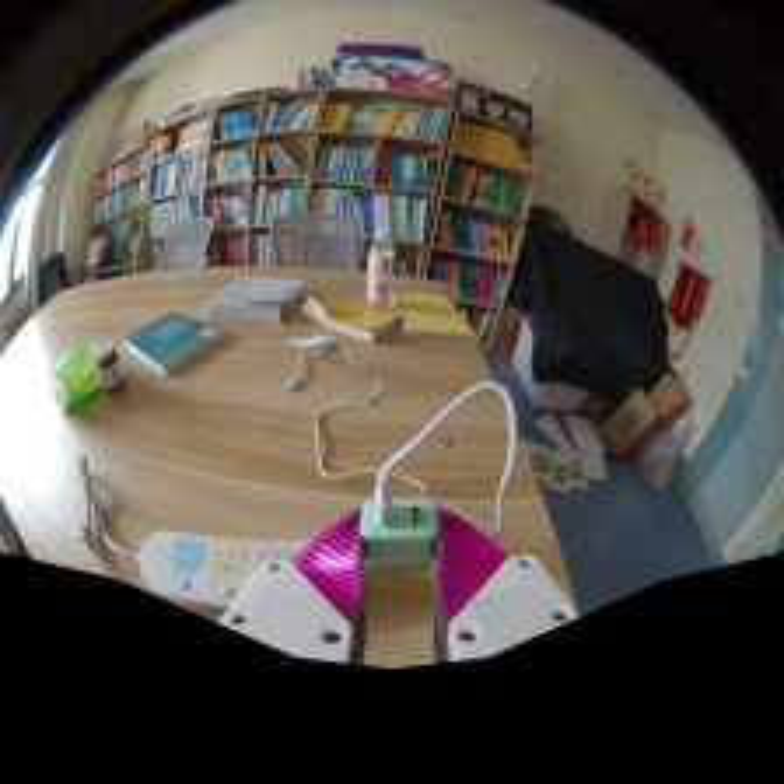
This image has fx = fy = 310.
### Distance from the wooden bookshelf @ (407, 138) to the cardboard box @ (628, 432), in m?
Roughly 2.250 m.

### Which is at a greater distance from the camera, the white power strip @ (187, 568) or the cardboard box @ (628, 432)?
The cardboard box.

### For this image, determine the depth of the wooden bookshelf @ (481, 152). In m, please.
Roughly 1.456 m.

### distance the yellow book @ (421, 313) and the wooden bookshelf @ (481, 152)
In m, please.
Roughly 1.587 m.

